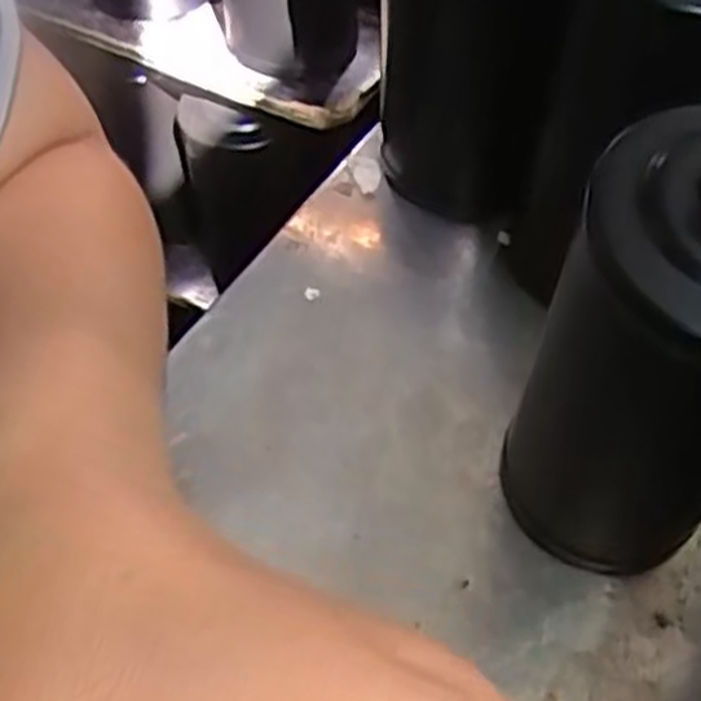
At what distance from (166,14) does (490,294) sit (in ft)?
1.075

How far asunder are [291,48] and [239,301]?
20.7 centimetres

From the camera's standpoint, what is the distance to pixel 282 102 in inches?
22.69

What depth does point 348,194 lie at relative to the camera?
1.540ft

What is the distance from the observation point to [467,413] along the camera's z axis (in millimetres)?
407

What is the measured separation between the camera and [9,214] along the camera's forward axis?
0.260 m

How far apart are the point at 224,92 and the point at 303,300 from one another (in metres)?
0.231

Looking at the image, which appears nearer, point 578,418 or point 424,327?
point 578,418

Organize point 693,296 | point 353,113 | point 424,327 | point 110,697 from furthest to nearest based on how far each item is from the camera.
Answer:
point 353,113 → point 424,327 → point 693,296 → point 110,697

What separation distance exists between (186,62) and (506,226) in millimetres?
281

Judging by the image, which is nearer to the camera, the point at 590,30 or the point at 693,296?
the point at 693,296

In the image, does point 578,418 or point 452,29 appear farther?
point 452,29

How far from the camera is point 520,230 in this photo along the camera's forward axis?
0.440 m

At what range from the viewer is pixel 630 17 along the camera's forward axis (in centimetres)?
30.2

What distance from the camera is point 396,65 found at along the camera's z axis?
0.415 m

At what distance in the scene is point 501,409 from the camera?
0.406 meters

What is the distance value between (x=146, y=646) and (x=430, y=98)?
333mm

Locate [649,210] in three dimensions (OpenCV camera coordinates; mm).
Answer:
(78, -37, 242)

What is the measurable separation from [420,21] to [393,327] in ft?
0.437

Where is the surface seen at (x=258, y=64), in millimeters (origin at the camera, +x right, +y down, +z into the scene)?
(-56, -177, 589)

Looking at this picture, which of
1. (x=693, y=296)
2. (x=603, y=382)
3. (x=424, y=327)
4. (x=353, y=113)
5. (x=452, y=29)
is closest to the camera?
(x=693, y=296)

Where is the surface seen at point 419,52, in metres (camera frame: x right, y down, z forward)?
(0.029, -0.125, 0.395)

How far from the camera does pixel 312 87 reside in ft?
1.885
